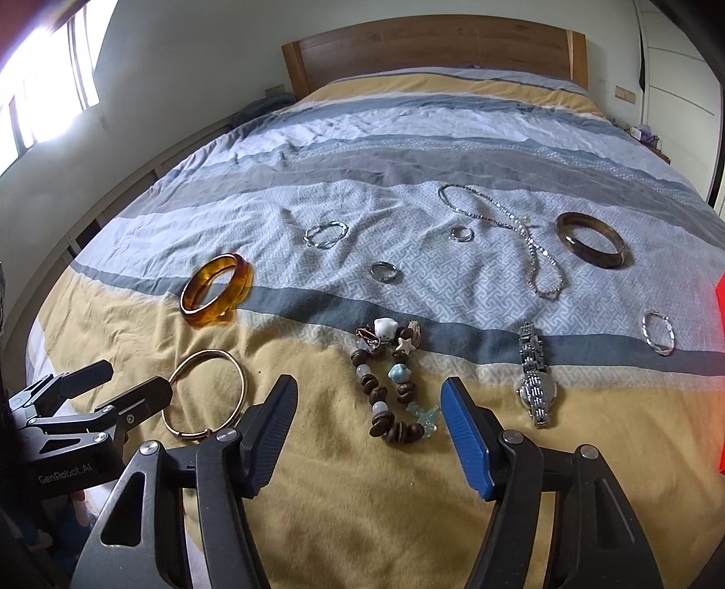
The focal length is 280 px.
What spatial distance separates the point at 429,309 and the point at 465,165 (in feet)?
0.808

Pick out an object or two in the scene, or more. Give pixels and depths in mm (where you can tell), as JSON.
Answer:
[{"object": "wooden headboard", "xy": [431, 50]}, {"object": "silver chain necklace", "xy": [511, 226]}, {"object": "dark brown bangle", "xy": [590, 240]}, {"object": "brown beaded bracelet", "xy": [389, 384]}, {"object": "silver watch", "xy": [534, 376], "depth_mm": 130}]

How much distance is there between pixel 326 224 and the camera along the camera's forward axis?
0.258 metres

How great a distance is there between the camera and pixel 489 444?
6.6 centimetres

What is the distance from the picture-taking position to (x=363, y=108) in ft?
2.522

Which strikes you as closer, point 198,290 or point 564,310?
point 564,310

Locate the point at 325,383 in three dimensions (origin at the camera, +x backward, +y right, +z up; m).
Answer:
(-0.149, -0.024, -0.041)

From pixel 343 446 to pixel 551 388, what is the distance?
113 millimetres

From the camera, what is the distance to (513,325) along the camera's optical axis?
155mm

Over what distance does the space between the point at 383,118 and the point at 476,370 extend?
2.256ft

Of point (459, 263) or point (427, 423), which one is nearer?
point (427, 423)

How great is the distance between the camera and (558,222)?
0.668 feet

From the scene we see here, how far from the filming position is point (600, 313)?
0.141 meters

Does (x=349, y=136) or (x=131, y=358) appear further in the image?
(x=349, y=136)

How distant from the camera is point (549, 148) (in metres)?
0.350

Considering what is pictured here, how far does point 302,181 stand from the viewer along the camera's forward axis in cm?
35.2

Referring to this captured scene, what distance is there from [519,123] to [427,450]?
70.2 cm

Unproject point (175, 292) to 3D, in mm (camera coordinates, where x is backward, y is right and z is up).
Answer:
(-235, -197, 17)
